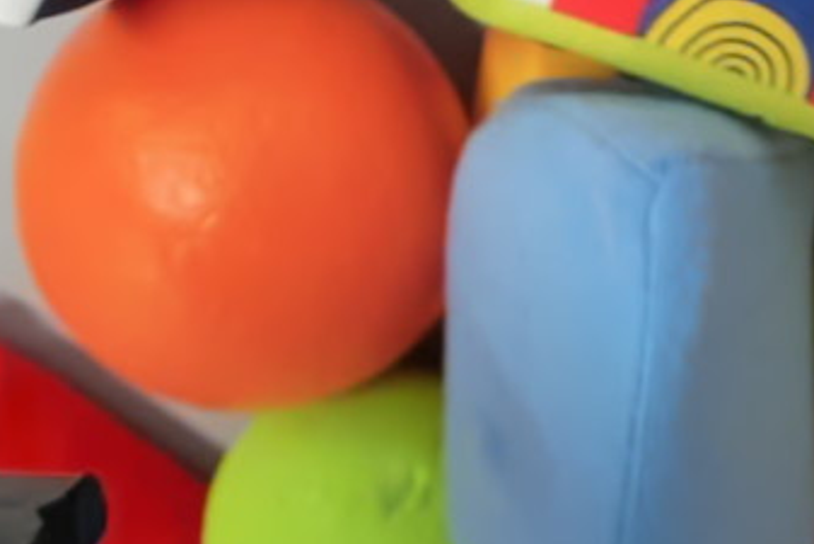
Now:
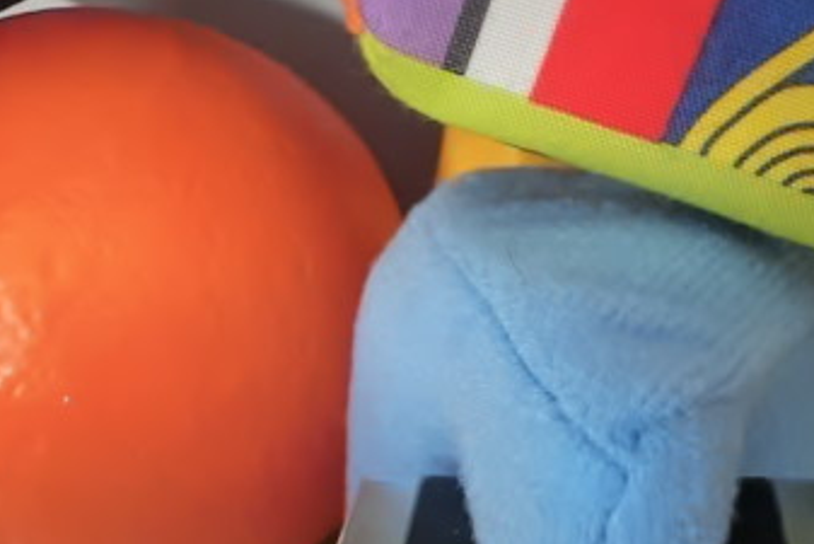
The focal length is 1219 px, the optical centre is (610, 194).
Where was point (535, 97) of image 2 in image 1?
[553, 7]
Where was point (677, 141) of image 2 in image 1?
[644, 35]
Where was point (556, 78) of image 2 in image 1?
out of view
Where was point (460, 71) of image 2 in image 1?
out of view
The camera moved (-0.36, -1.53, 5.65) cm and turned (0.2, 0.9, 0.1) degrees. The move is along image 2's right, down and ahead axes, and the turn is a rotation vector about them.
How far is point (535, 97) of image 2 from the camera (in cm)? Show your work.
Same point in image 1: (553, 7)
Lens distortion: small
Corrected for the turn = (553, 7) rotated by (-0.2, -0.9, -0.1) degrees = (534, 11)
Parallax in y = 11 - 97 = -86 px
Pixels from centre = 11 - 194 = -183 px
Depth = (focal length * move down - pixels from centre * move ahead) / parallax = (1219 * (-1.53) - (-183) * 5.65) / (-86) = (-1865.07 - (-1033.95)) / (-86) = -831.12 / (-86) = 9.7 cm
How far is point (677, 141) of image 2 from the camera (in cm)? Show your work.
Same point in image 1: (644, 35)
Lens distortion: small
Corrected for the turn = (644, 35) rotated by (-0.2, -0.9, -0.1) degrees = (625, 39)
Parallax in y = 39 - 141 = -102 px
Pixels from centre = 39 - 194 = -155 px
Depth = (focal length * move down - pixels from centre * move ahead) / parallax = (1219 * (-1.53) - (-155) * 5.65) / (-102) = (-1865.07 - (-875.75)) / (-102) = -989.32 / (-102) = 9.7 cm
